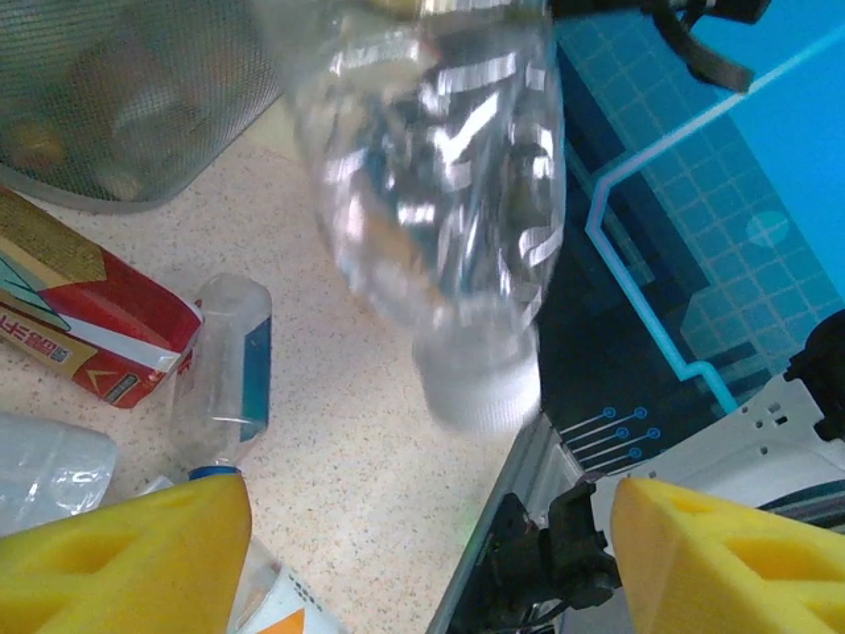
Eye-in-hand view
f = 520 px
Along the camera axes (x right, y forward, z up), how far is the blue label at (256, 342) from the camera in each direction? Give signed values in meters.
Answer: -0.116, 0.360, -0.019
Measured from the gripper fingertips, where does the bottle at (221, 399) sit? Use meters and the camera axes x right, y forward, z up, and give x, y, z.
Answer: -0.128, 0.230, -0.018
